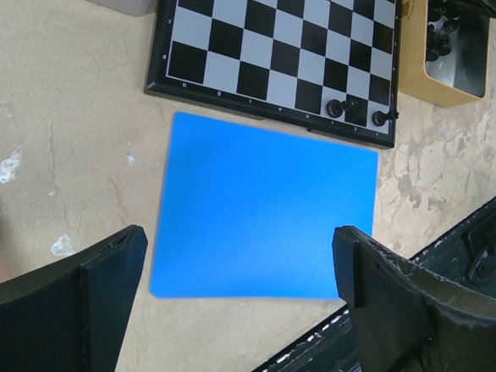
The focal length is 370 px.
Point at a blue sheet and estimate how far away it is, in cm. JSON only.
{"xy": [263, 189], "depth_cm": 35.1}
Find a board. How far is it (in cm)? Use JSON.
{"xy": [276, 43], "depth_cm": 35.5}
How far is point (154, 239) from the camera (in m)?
0.31
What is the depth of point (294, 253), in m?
0.36
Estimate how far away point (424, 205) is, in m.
0.46
